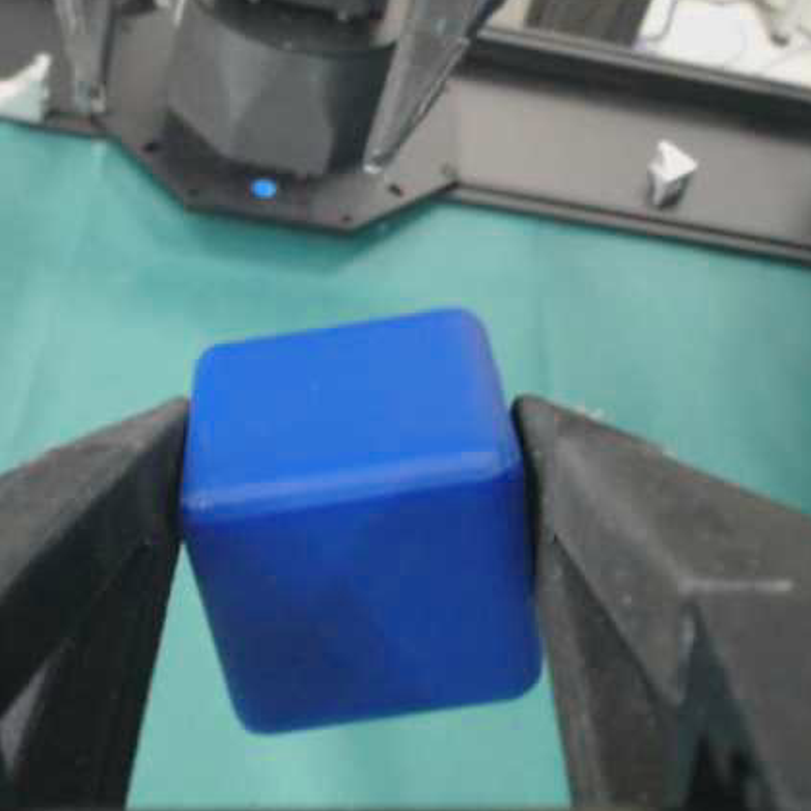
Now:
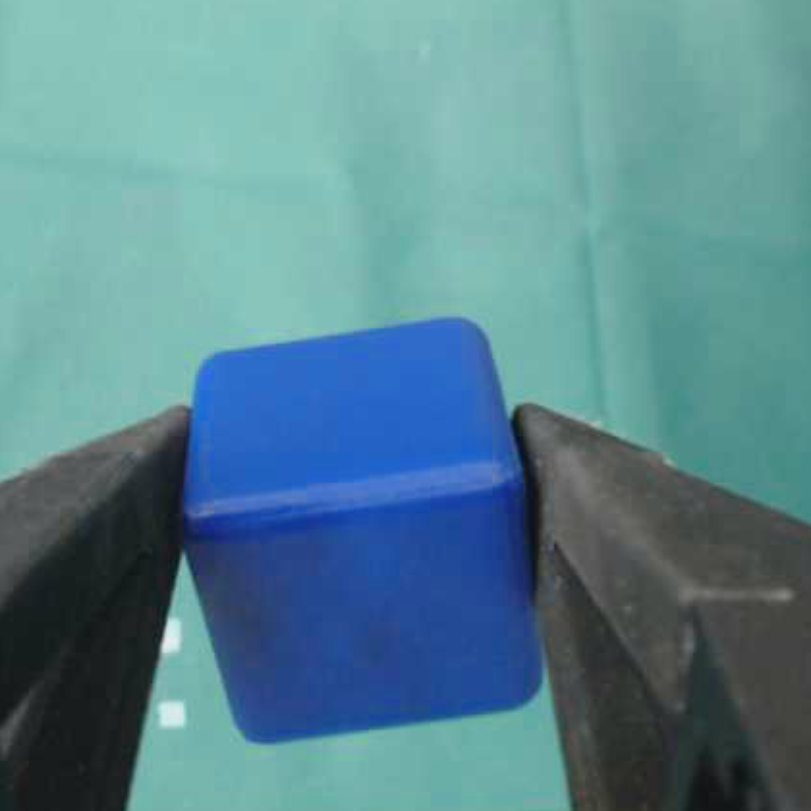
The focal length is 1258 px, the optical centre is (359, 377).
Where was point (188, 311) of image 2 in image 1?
[174, 691]
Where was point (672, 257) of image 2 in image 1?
hidden
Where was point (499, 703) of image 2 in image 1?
moved
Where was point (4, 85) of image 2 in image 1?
hidden
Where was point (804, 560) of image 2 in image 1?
on the gripper
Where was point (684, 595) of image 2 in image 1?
on the gripper
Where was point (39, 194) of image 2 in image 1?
hidden
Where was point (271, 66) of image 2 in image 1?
hidden
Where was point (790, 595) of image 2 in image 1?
on the gripper
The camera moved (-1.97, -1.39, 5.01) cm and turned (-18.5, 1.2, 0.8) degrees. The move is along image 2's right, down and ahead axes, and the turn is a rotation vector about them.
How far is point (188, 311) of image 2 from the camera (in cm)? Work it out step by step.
Match in image 1: (174, 691)
Lens distortion: small
Without the rotation = (174, 691) rotated by (18.5, -1.2, -0.8) degrees = (154, 281)
Disparity in x = 154 - 188 = -34 px
Pixels from centre = 154 - 359 = -205 px
Depth = (focal length * move right - pixels from centre * move ahead) / disparity = (1258 * (-1.97) - (-205) * 5.01) / (-34) = (-2478.26 - (-1027.05)) / (-34) = -1451.21 / (-34) = 42.7 cm
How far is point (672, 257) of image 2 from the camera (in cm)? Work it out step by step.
Match in image 1: hidden, so can't triangulate
Depth ≈ 48.8 cm
